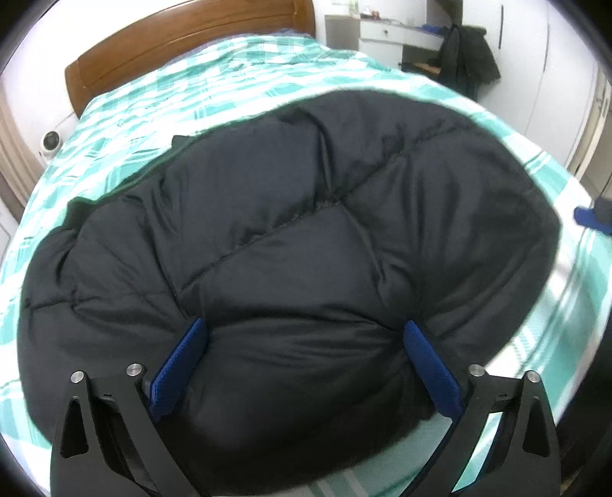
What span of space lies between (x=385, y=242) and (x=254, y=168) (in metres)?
0.096

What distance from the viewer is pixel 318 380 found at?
0.340 feet

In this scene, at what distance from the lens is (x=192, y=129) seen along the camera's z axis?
435mm

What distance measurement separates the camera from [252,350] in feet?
0.364

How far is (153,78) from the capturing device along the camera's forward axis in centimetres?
86.6

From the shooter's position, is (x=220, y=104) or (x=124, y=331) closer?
(x=124, y=331)

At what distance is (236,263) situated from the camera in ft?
0.431

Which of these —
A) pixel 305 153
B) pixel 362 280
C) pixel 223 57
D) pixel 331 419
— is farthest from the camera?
pixel 223 57

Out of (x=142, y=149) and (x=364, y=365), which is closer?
(x=364, y=365)

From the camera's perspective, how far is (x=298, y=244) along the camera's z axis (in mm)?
135

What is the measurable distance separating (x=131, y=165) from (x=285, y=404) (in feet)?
1.626

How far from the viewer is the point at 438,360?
78 mm

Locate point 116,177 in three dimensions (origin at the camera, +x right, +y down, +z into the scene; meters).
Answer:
(-0.361, -0.147, 0.337)

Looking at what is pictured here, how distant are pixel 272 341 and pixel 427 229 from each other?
0.110 m

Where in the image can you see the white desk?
[386,32]

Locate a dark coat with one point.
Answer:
[468, 53]

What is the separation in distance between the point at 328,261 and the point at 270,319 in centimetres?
4.4

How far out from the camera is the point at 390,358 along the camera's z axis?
10.7 centimetres

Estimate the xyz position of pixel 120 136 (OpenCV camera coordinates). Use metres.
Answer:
(-0.591, -0.381, 0.525)
